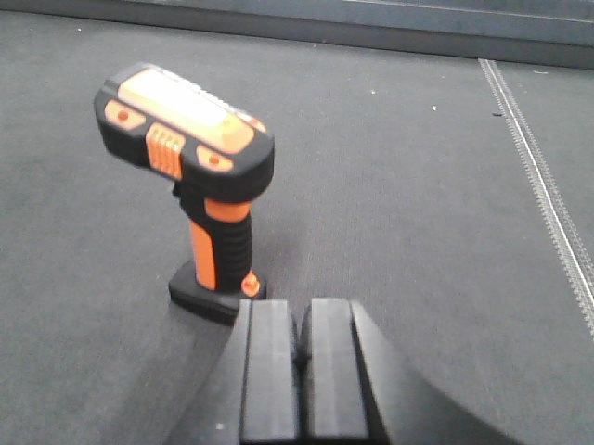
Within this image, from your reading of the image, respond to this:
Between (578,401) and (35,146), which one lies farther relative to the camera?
(35,146)

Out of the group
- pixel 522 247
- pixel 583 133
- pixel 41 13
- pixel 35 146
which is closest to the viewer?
pixel 522 247

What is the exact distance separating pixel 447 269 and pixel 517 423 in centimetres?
13.9

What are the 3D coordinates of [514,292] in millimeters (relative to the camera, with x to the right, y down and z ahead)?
(188, 73, 399)

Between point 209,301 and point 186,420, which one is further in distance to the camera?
point 209,301

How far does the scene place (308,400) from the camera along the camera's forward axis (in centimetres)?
8.2

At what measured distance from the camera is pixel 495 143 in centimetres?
59.2

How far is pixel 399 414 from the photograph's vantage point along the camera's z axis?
2.80 inches

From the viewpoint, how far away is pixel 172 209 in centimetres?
46.3

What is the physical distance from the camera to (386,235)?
0.45 metres

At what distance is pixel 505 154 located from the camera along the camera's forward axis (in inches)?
22.60

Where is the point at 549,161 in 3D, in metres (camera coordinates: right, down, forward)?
(0.310, -0.056, 0.565)

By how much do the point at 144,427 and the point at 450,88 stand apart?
627mm

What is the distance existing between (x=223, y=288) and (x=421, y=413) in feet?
0.92

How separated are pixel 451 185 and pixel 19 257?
1.424ft

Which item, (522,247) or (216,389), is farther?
(522,247)

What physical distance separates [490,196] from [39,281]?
0.45m

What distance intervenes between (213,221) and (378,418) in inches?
9.33

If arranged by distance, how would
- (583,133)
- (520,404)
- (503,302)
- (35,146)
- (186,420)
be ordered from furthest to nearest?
(583,133) → (35,146) → (503,302) → (520,404) → (186,420)

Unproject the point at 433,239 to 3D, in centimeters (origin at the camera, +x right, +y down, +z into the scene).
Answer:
(13.4, 3.1, 44.6)

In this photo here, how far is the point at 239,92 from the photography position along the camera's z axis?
26.64 inches

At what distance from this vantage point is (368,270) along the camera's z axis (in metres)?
0.41

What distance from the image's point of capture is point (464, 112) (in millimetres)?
653
